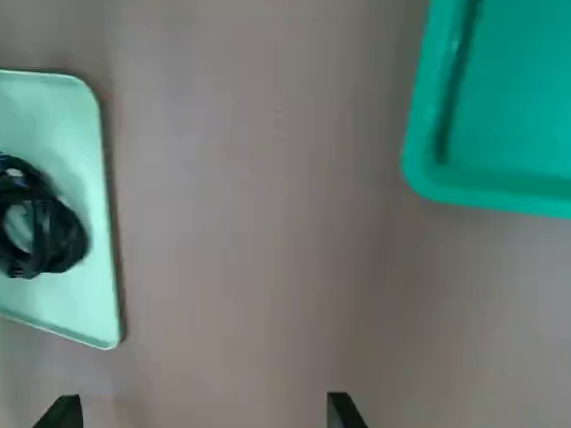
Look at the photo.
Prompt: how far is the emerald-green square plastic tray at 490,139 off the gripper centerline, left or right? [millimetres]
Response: right: 221

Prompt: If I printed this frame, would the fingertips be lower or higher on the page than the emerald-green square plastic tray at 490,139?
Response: lower

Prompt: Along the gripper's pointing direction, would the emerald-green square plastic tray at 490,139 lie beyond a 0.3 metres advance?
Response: nope

